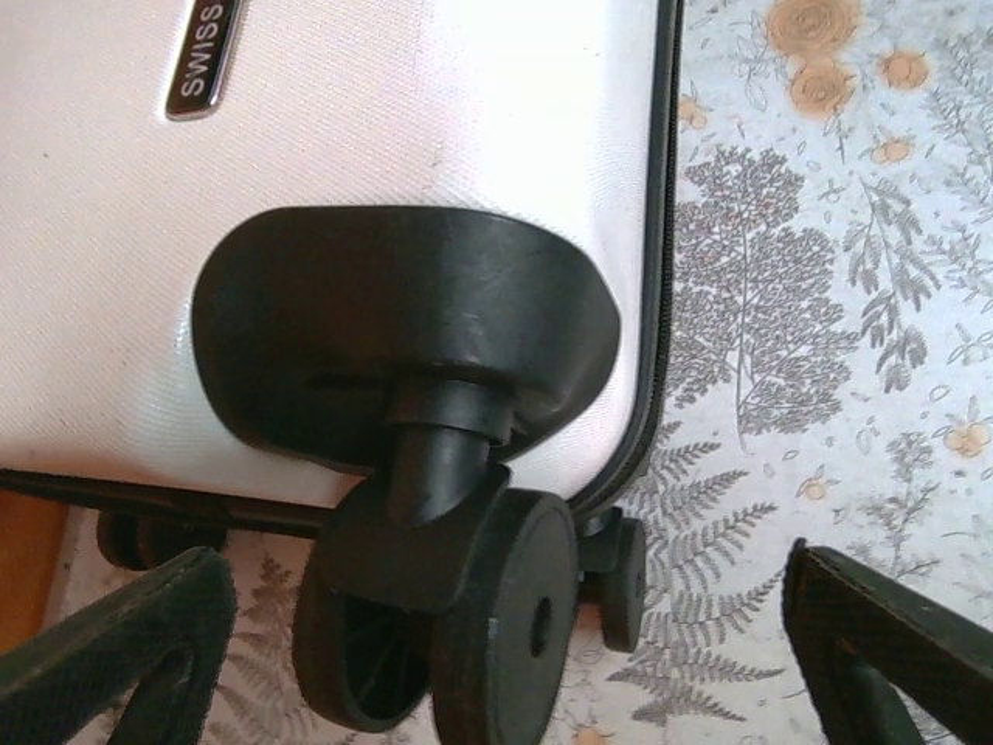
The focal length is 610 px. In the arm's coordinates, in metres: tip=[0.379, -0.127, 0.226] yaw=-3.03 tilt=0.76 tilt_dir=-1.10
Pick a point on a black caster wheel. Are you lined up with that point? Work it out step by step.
Black caster wheel: at (481, 621)
Spot straight below the gripper: (514, 577)
Offset right in the picture ≈ -0.005 m
Offset up in the picture ≈ -0.006 m
Picture right, in the arm's axes = (cos(yaw), sin(yaw)) = (cos(-3.03), sin(-3.03)) = (-0.994, -0.111)
Picture up, in the arm's axes = (-sin(yaw), cos(yaw)) = (0.111, -0.994)
Move = offset right · picture right + offset up · picture up = -0.005 · (-0.994, -0.111) + (-0.006) · (0.111, -0.994) = (0.004, 0.007) m
Target = tip + move = (0.379, -0.127) + (0.004, 0.007) = (0.383, -0.120) m
Distance to move = √(0.004² + 0.007²) = 0.008 m
Lined up (within 0.02 m)? 0.008 < 0.02, so yes
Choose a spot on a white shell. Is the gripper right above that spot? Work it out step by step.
White shell: at (402, 109)
Spot straight below the gripper: (514, 577)
Offset right in the picture ≈ -0.018 m
Offset up in the picture ≈ 0.085 m
Picture right, in the arm's axes = (cos(yaw), sin(yaw)) = (cos(-3.03), sin(-3.03)) = (-0.994, -0.111)
Picture up, in the arm's axes = (-sin(yaw), cos(yaw)) = (0.111, -0.994)
Move = offset right · picture right + offset up · picture up = -0.018 · (-0.994, -0.111) + 0.085 · (0.111, -0.994) = (0.027, -0.082) m
Target = tip + move = (0.379, -0.127) + (0.027, -0.082) = (0.406, -0.209) m
Distance to move = √(0.027² + (-0.082)²) = 0.086 m
Lined up (within 0.02 m)? 0.086 ≥ 0.02, so no
